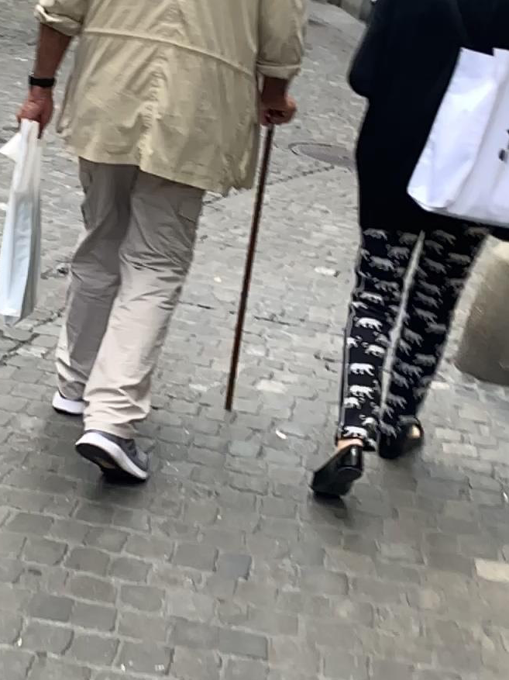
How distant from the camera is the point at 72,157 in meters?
2.89

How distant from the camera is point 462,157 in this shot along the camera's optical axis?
9.01 ft

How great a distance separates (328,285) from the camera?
193 inches

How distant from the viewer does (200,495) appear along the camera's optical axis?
3.00 metres

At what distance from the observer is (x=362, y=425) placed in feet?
9.83

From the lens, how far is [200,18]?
271cm

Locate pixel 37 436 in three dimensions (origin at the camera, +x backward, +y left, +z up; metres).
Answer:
(-3.15, 0.56, -0.25)

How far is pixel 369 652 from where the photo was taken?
8.09ft

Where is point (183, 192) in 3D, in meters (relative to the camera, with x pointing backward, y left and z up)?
(-2.97, 0.17, 0.36)

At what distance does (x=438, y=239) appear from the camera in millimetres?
3064

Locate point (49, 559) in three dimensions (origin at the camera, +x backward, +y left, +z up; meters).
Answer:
(-2.60, 0.43, -0.46)

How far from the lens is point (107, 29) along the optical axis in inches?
108

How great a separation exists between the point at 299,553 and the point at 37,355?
3.95 feet
